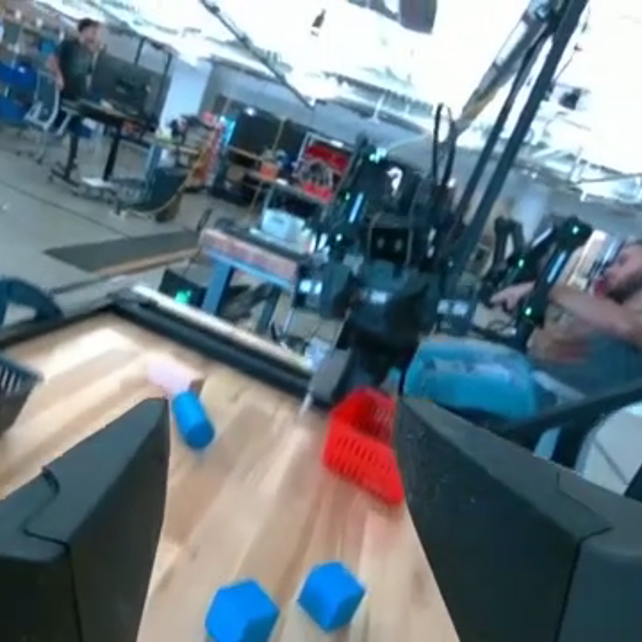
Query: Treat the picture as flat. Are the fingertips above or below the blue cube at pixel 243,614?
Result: above
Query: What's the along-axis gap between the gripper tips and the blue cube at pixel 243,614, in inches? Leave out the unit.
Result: 7
